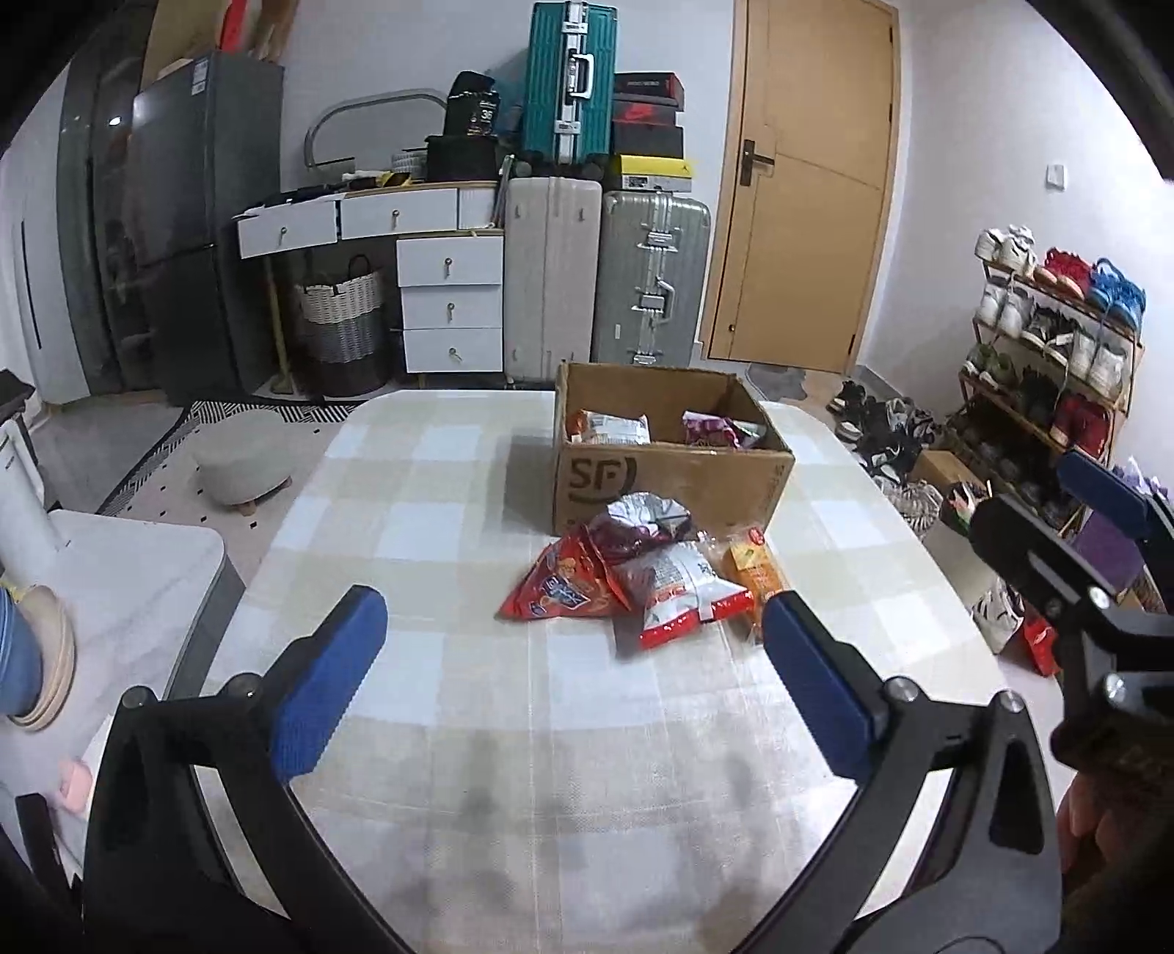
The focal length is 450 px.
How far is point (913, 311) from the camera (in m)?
2.200
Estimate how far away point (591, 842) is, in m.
0.222
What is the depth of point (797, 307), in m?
2.521
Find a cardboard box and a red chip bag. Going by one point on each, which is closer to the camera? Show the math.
Cardboard box: at (731, 488), depth ≈ 42.2 cm
Red chip bag: at (569, 581), depth ≈ 37.7 cm
Compare the depths: 37.7 < 42.2
Closer to the camera: red chip bag
